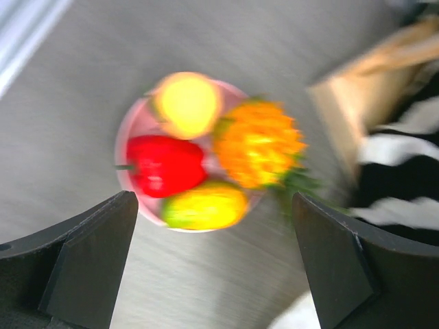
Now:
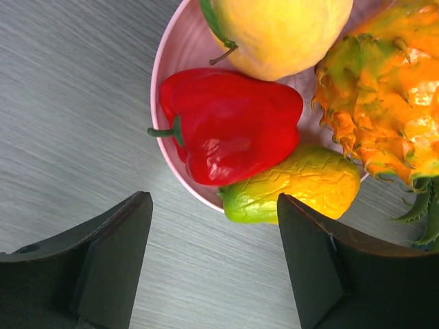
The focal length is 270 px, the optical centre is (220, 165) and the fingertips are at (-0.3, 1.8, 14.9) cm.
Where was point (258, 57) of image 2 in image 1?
[177, 129]
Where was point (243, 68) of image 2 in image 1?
[170, 134]
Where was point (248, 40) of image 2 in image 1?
[171, 121]
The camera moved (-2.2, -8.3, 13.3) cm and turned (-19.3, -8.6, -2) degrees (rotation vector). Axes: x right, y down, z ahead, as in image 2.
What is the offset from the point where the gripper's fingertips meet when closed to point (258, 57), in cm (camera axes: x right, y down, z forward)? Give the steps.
In image 1: (177, 129)
Lens distortion: small
With the camera's turn undone = (177, 129) rotated by (19.3, 8.6, 2) degrees = (219, 28)
Shift in x = 219 - 258 = -39 px
Pixels from centre = 219 - 220 = -1 px
Depth = (focal length * move right - pixels from centre * move ahead) / shift = (270 * (-2.2) - (-1) * 13.3) / (-39) = (-594 - (-13.3)) / (-39) = -580.7 / (-39) = 14.9 cm
Right of the camera = (x - centre x) * depth / focal length = (258 - 220) * 14.9 / 270 = 2.1 cm
Down from the camera = (y - centre y) * depth / focal length = (57 - 165) * 14.9 / 270 = -6.0 cm
From the fingertips = (right, down, depth) - fingertips = (2.1, -6.0, 14.9) - (-0.3, 1.8, 14.9) = (2.4, -7.8, 0.0) cm
Would closing now pinch that exact spot? no
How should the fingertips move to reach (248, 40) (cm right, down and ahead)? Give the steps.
In image 1: (171, 121)
Lens distortion: small
With the camera's turn undone = (171, 121) rotated by (19.3, 8.6, 2) degrees = (212, 18)
Shift in x = 212 - 248 = -36 px
Pixels from centre = 212 - 220 = -8 px
Depth = (focal length * move right - pixels from centre * move ahead) / shift = (270 * (-2.2) - (-8) * 13.3) / (-36) = (-594 - (-106.4)) / (-36) = -487.6 / (-36) = 13.5 cm
Right of the camera = (x - centre x) * depth / focal length = (248 - 220) * 13.5 / 270 = 1.4 cm
Down from the camera = (y - centre y) * depth / focal length = (40 - 165) * 13.5 / 270 = -6.2 cm
From the fingertips = (right, down, depth) - fingertips = (1.4, -6.2, 13.5) - (-0.3, 1.8, 14.9) = (1.7, -8.0, -1.4) cm
Would closing now pinch that exact spot? no
